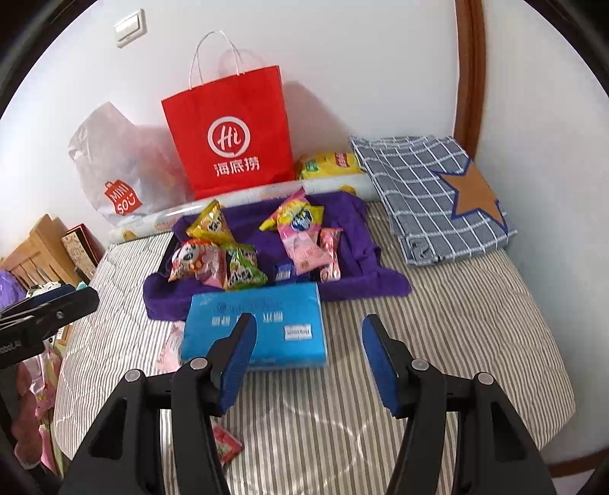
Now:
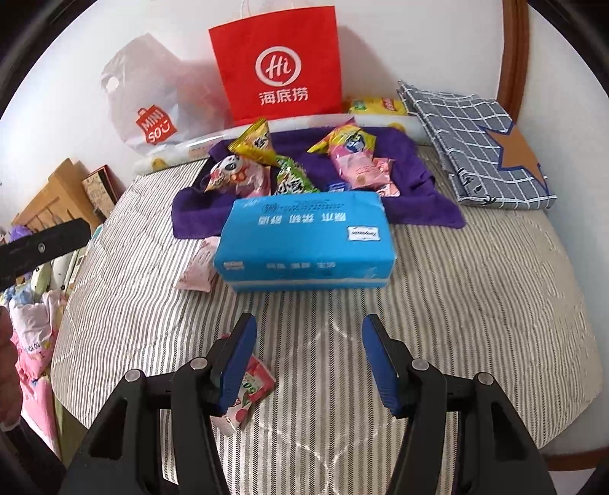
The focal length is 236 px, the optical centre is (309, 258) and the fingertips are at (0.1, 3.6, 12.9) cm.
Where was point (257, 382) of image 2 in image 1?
[226, 447]
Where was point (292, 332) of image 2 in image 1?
[251, 407]
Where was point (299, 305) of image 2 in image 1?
[255, 384]
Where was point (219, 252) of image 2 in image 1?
[184, 345]
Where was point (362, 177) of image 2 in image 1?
[306, 261]
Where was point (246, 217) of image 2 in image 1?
[202, 317]
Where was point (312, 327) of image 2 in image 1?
[266, 404]
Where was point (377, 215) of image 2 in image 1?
[311, 311]
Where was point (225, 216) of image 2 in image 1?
[188, 306]
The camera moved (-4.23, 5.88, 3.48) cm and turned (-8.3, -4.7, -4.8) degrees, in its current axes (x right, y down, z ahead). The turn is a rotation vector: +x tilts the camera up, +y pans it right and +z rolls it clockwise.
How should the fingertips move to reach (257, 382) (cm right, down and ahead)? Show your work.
Match in image 1: (226, 447)
Lens distortion: too large to triangulate
Depth ≈ 16.9 cm
Right of the camera ≈ -4.2 cm
Down from the camera ≈ 10.1 cm
Offset = (right, down, depth) - fingertips = (-4.2, 10.1, 16.9) - (0.1, 3.6, 12.9) = (-4.3, 6.5, 4.0) cm
Is that point where the fingertips would close? no
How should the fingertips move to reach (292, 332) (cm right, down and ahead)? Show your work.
Match in image 1: (251, 407)
Lens distortion: too large to triangulate
Depth ≈ 20.8 cm
Right of the camera ≈ -1.5 cm
Down from the camera ≈ 6.8 cm
Offset = (right, down, depth) - fingertips = (-1.5, 6.8, 20.8) - (0.1, 3.6, 12.9) = (-1.6, 3.2, 7.9) cm
Is that point where the fingertips would close? no
